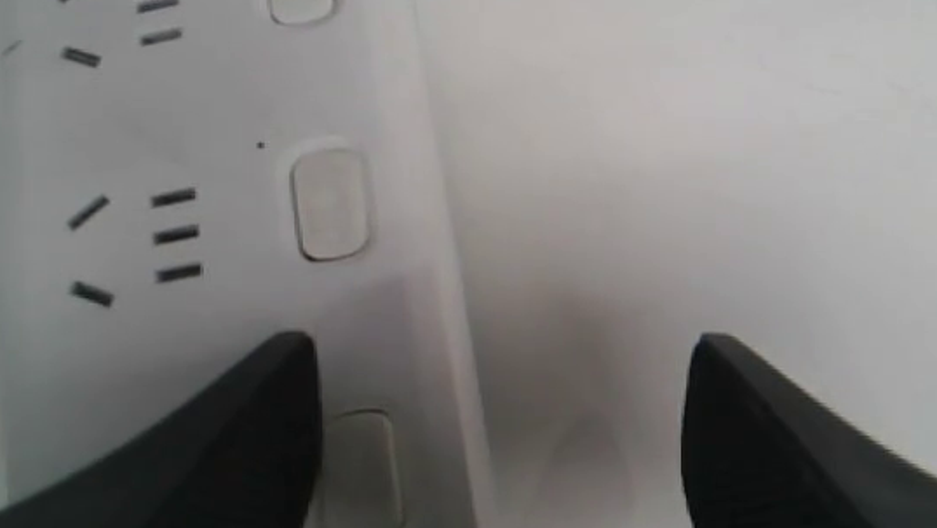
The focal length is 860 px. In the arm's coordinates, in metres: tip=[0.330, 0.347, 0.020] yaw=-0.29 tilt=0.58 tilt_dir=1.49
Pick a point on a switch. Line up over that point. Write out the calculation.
Switch: at (357, 476)
Going straight down, the gripper lands at: (520, 427)
Gap right in the image ≈ -0.020 m
Gap up in the image ≈ -0.005 m
Image right, in the arm's axes = (cos(yaw), sin(yaw)) = (cos(-0.29), sin(-0.29)) = (0.958, -0.286)
Image up, in the arm's axes = (-sin(yaw), cos(yaw)) = (0.286, 0.958)
Move = gap right × image right + gap up × image up = -0.020 × (0.958, -0.286) + (-0.005) × (0.286, 0.958) = (-0.021, 0.001) m
Target = tip + move = (0.330, 0.347) + (-0.021, 0.001) = (0.309, 0.348) m
Distance to move = √((-0.021)² + 0.001²) = 0.021 m
Already lined up (within 0.02 m)? 0.021 ≥ 0.02, so no
